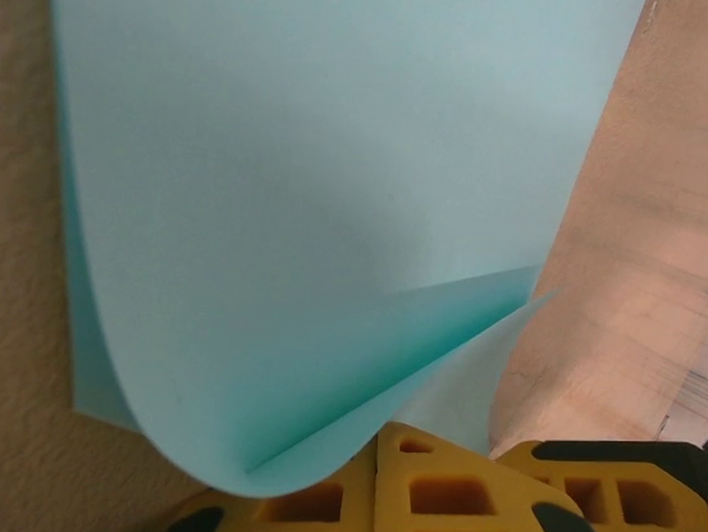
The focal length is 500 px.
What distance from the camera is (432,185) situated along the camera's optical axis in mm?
74

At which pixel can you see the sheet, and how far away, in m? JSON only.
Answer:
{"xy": [346, 189], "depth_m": 0.063}

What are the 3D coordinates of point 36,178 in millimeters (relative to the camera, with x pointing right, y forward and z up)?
(-25, 40, 7)

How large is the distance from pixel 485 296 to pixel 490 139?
1.38 inches

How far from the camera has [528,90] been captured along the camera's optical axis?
0.271 feet

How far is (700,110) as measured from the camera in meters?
0.160

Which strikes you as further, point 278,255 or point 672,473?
point 672,473

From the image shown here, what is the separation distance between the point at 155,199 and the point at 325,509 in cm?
5.1

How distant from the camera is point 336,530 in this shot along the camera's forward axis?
59 millimetres

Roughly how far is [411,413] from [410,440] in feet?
0.064

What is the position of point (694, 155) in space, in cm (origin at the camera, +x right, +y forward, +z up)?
(12.4, 17.7, 4.0)

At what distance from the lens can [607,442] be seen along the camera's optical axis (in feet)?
0.382

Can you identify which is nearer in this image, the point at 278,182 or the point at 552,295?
the point at 278,182

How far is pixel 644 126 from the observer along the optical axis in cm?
12.8

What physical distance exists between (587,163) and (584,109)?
1.6 centimetres

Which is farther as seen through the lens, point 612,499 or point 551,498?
point 612,499

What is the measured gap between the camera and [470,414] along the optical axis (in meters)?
0.125

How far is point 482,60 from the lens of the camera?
71 mm
